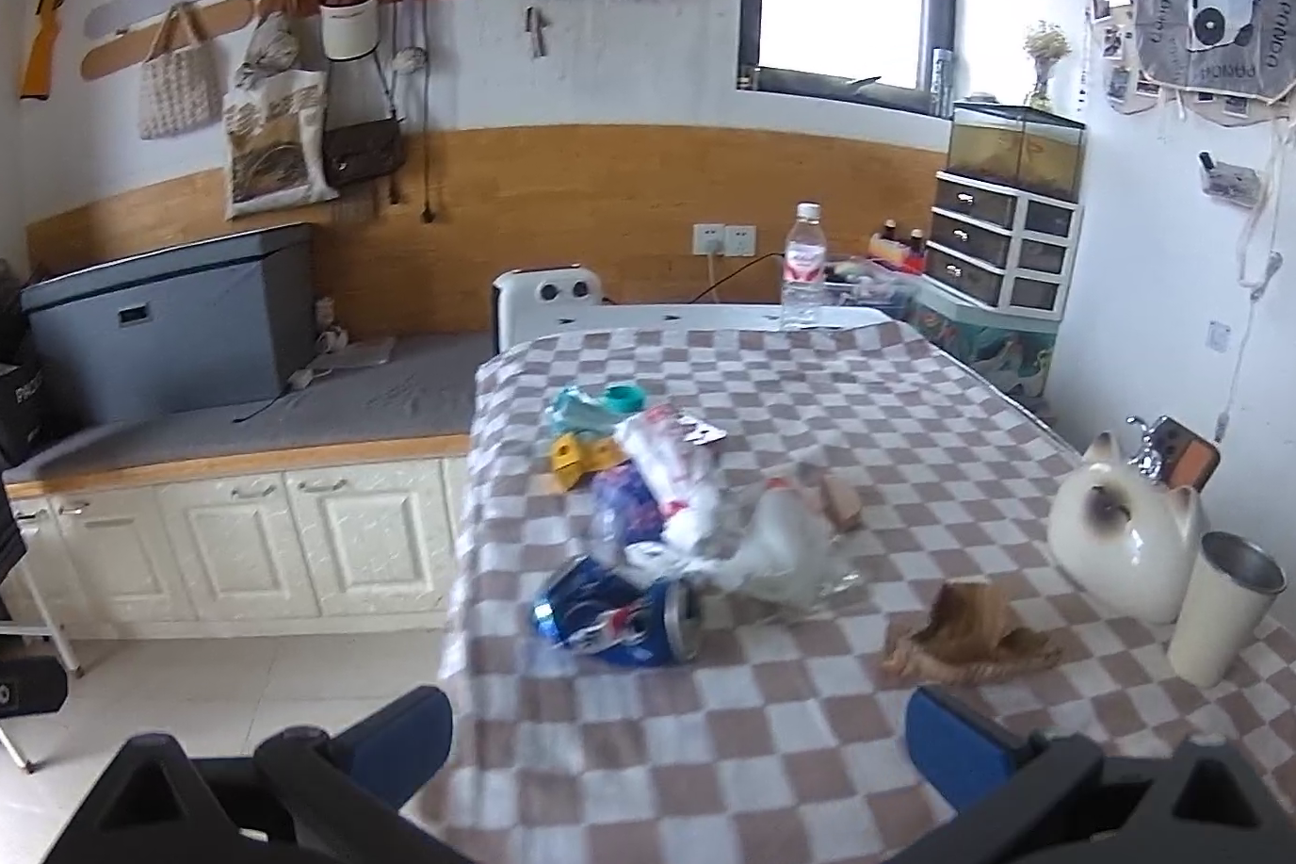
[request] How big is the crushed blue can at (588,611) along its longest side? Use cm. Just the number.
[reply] 10
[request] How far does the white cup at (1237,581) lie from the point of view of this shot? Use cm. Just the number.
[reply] 38
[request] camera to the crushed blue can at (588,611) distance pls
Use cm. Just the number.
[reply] 45
